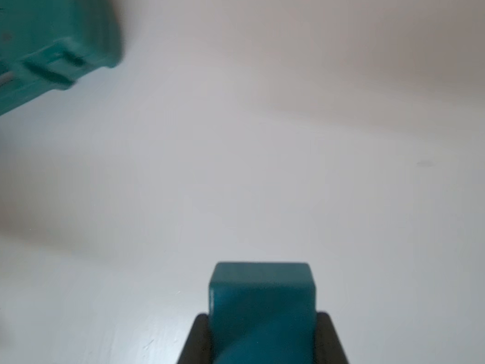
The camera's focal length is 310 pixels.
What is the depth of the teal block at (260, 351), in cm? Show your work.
Actual size ≈ 2.6 cm
Edge pixels: (213, 351), (313, 351)
Size in pixels = 313 − 213 = 100 px
Distance = focal length × actual size ÷ size in pixels = 310 × 2.6 ÷ 100 = 8.1 cm
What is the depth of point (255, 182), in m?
0.256
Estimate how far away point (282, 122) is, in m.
0.256
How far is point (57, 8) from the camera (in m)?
0.231
